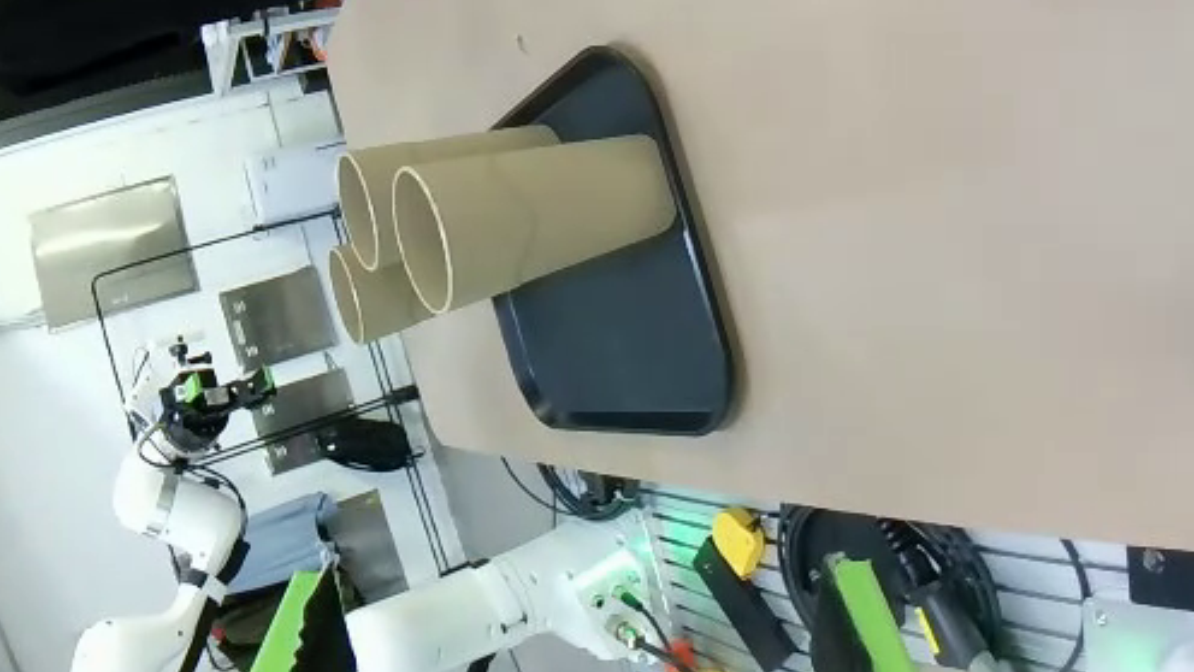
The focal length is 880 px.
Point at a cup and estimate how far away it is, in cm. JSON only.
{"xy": [492, 222], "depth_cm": 46.0}
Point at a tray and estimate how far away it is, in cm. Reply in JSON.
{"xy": [615, 338], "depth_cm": 65.1}
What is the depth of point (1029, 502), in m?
0.355
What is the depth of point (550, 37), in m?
0.609
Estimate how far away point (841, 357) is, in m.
0.444
